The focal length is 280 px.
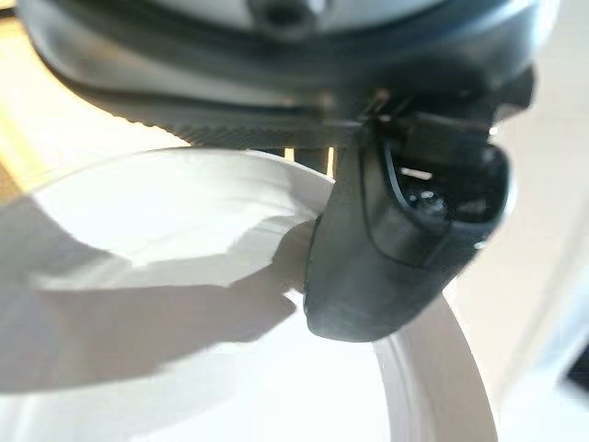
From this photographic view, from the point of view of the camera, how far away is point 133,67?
5.5cm

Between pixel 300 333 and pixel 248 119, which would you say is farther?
pixel 300 333

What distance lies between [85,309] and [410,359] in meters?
0.123

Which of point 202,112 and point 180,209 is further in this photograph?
point 180,209

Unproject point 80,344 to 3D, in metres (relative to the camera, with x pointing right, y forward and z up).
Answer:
(-0.076, 0.096, -0.038)

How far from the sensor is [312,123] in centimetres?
6.4

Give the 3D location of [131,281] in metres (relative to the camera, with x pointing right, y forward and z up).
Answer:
(-0.063, 0.101, -0.017)

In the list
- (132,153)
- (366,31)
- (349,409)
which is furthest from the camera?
(349,409)

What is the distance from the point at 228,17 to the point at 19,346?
110mm

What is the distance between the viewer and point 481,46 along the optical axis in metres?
0.045

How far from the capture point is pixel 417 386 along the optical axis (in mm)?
114

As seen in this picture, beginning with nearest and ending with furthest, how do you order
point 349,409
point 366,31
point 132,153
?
point 366,31
point 132,153
point 349,409

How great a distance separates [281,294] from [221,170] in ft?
0.169

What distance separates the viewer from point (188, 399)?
95mm

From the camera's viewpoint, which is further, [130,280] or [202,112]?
[130,280]

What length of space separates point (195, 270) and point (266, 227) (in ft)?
0.099

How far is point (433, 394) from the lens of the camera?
111 millimetres

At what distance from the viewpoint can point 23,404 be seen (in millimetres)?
86

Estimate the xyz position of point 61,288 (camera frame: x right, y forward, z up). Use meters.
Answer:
(-0.079, 0.091, -0.018)

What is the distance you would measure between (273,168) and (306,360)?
73 millimetres

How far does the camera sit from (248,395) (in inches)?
3.87

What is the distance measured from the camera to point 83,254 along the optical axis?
0.296 ft

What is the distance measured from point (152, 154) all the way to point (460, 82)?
7.7cm
